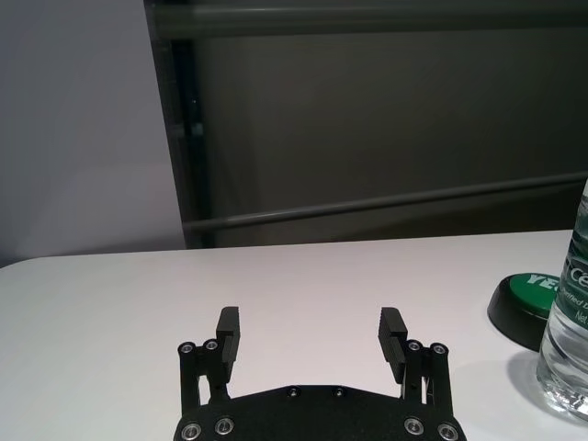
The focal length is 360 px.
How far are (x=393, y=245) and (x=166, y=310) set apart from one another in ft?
0.94

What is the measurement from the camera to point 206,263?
1.475 feet

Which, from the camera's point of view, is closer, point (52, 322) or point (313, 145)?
point (52, 322)

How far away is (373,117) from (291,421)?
548 mm

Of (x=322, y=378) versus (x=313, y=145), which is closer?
(x=322, y=378)

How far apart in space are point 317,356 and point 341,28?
0.45 m

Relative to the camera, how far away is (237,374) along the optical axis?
27.9cm

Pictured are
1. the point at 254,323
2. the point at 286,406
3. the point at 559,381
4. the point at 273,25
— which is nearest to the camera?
the point at 286,406

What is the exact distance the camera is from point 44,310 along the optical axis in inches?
14.61

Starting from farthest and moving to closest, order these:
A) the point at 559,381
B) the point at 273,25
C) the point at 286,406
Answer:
the point at 273,25 > the point at 559,381 > the point at 286,406

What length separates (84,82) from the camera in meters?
0.41

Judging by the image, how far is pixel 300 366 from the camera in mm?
284

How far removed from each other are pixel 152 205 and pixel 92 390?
0.884 ft

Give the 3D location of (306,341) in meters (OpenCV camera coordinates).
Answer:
(0.013, 0.105, 0.310)

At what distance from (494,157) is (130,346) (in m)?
0.68

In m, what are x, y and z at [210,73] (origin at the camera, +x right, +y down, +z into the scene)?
(-0.111, -0.201, 0.495)

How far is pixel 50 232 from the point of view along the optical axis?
472 mm

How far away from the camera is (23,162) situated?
43.2 centimetres

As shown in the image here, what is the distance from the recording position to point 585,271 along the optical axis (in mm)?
194

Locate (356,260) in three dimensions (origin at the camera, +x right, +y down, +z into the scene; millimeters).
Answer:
(80, 49, 438)

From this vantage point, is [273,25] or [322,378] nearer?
[322,378]

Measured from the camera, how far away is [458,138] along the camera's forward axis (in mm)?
641

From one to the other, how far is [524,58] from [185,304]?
0.67 m
